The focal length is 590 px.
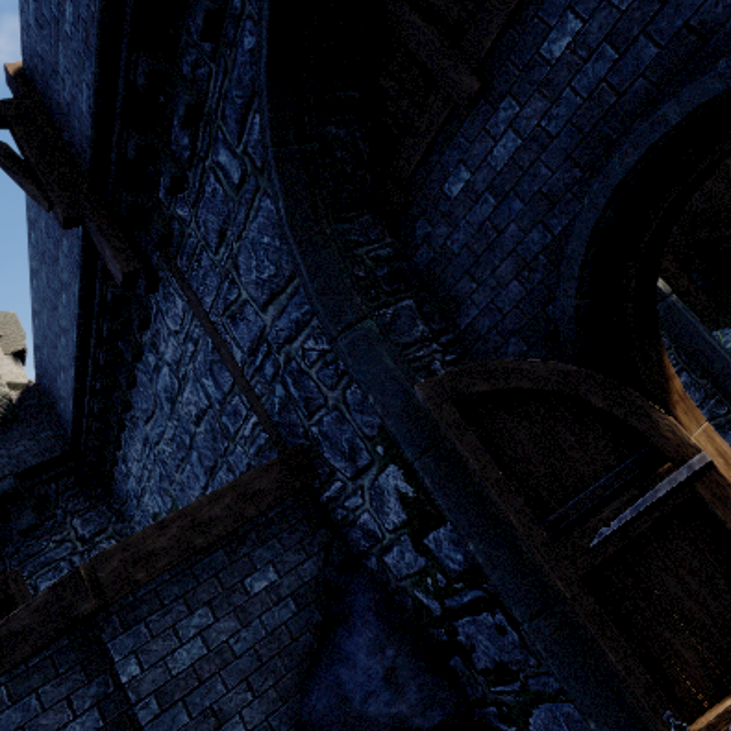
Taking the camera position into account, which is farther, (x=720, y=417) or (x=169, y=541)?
(x=720, y=417)

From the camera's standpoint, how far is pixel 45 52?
716 centimetres

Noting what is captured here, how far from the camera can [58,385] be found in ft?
44.2

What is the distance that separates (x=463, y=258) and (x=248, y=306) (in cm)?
249

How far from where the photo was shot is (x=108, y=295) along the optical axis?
8.83m

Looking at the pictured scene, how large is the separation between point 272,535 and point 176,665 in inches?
58.4

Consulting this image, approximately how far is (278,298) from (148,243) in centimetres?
304

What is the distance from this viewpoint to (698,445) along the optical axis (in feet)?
13.8

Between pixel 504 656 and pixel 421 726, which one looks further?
pixel 421 726

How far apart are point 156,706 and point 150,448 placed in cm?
635

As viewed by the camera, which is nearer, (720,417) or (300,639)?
(300,639)

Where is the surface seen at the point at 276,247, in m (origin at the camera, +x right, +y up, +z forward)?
(-0.87, 1.17, 5.62)

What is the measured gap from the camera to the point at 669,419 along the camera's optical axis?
4.24 meters

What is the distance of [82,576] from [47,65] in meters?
6.41

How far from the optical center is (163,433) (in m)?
10.2

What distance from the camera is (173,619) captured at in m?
5.73

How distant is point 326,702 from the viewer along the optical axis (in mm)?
5713

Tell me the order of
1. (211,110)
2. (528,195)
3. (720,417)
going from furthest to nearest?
1. (720,417)
2. (211,110)
3. (528,195)

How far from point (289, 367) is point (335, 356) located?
0.89 m

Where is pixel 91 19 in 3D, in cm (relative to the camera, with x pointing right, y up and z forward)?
(-293, 370, 582)

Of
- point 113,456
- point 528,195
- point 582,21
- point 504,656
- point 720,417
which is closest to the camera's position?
point 582,21

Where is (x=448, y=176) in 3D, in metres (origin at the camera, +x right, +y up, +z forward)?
(0.71, 1.65, 5.03)

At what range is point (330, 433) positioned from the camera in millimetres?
6100
